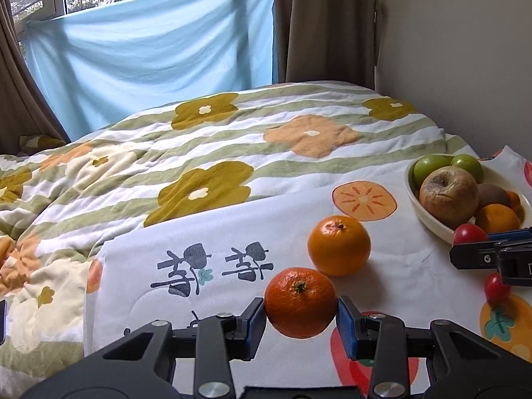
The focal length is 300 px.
> Is the red cherry tomato located at (496,292)'s center x pixel coordinate greater than the small orange located at (338,243)'s?
Yes
> If the camera photo were rotated 180 degrees, which side of the small orange located at (338,243) would the red cherry tomato located at (496,292) appear on: left or right?
Left
